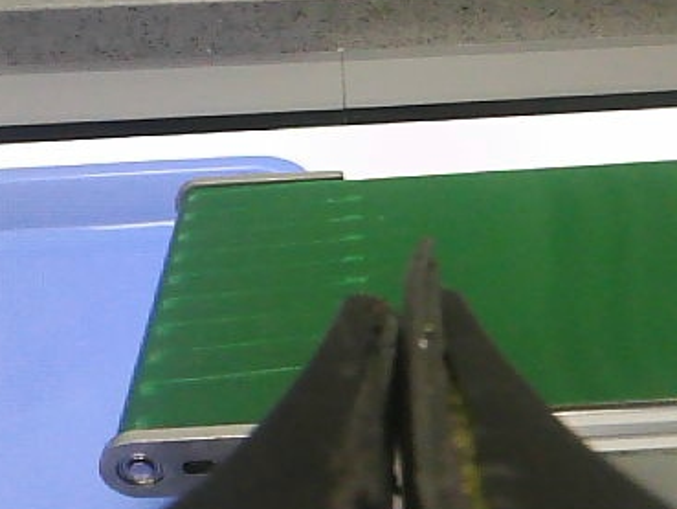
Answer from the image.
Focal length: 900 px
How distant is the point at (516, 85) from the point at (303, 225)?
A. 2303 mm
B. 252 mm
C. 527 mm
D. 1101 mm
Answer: B. 252 mm
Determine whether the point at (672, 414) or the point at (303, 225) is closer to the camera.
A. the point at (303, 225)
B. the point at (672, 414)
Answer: B. the point at (672, 414)
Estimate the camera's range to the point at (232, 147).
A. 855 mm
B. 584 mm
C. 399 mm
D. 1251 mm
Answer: B. 584 mm
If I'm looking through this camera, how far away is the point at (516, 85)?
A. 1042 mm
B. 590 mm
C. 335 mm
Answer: B. 590 mm
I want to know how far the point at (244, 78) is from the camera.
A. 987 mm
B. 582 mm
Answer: B. 582 mm
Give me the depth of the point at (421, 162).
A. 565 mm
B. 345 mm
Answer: A. 565 mm
